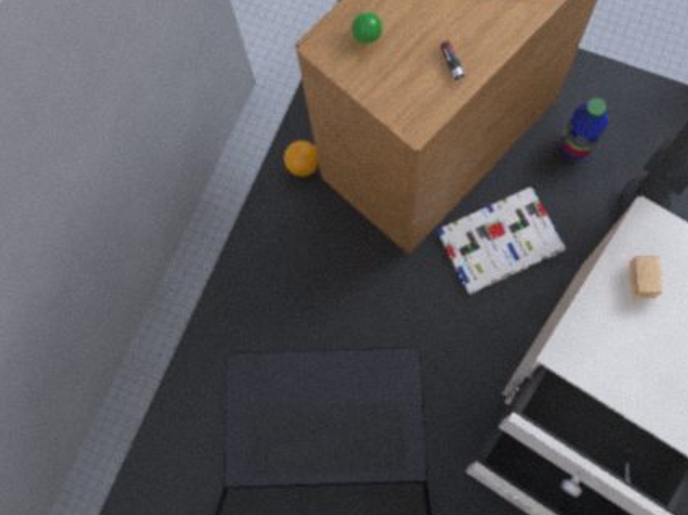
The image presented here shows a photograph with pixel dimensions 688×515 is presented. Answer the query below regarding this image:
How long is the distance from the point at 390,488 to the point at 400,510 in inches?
2.99

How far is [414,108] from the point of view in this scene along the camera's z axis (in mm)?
1118

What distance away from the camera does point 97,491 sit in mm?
2174

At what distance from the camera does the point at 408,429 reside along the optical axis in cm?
145.8

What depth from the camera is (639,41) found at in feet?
7.969

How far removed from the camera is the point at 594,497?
4.285ft

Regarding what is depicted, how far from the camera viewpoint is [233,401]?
1.484m

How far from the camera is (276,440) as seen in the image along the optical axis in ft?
4.801

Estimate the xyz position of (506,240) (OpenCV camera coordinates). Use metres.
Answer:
(0.281, -0.029, 1.534)

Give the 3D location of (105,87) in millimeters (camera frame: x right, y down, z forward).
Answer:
(-438, -312, 1631)

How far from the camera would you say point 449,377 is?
149.0 centimetres

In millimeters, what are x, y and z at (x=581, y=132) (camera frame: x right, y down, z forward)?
(397, -209, 1486)

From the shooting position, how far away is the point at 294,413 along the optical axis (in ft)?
4.833
